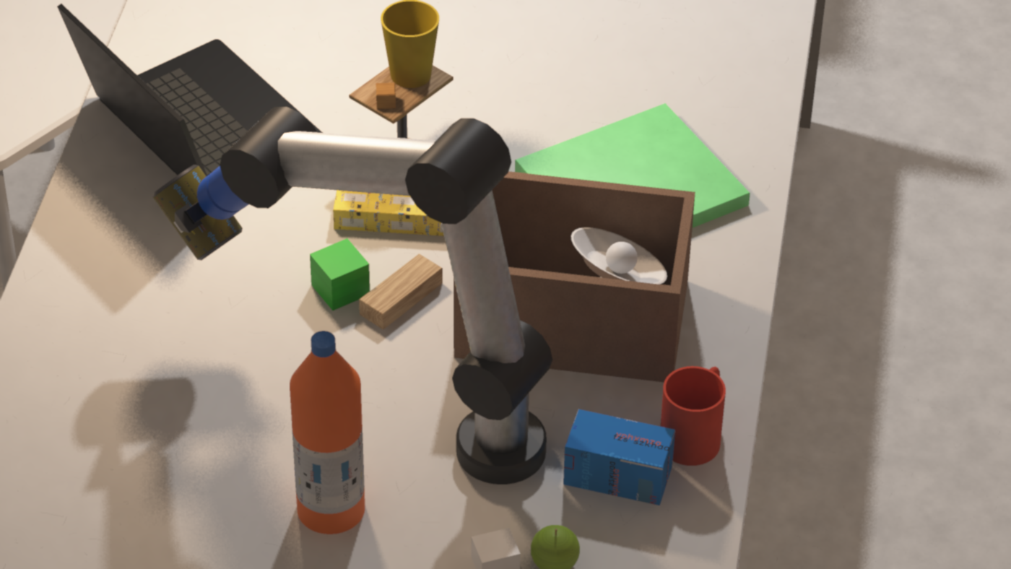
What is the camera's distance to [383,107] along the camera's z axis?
3.94 m

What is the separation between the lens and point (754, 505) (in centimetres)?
444.3

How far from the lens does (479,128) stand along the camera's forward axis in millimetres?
3340

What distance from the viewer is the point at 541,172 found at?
4.01 meters

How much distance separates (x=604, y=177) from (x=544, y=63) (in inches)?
11.70

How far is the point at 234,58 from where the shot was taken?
4.21 meters

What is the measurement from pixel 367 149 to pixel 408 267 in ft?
1.62

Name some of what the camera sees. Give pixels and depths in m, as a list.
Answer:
- block (401, 291): 3.823 m

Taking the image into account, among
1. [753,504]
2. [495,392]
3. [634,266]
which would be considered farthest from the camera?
[753,504]

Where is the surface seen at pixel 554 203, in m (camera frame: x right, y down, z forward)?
(0.068, -0.111, 3.805)

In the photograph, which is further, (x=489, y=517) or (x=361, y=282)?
(x=361, y=282)

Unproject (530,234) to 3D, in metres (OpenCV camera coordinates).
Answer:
(0.035, -0.070, 3.853)

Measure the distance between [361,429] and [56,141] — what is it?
176.1cm

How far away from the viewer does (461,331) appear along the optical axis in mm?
3738

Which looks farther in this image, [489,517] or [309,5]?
[309,5]

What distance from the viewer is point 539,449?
361.1cm

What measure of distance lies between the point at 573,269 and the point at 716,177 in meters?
0.28

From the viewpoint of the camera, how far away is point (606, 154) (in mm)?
4039
